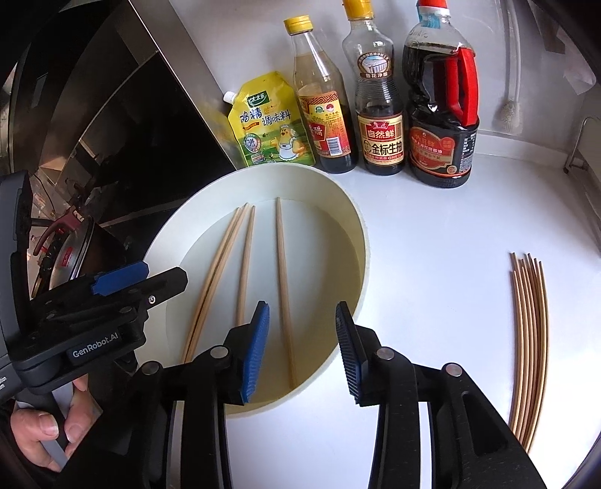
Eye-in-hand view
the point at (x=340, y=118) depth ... 26.3 cm
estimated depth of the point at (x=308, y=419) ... 18.6 cm
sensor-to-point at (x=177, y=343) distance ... 24.7 cm
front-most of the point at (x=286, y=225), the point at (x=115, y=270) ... the point at (x=115, y=270)
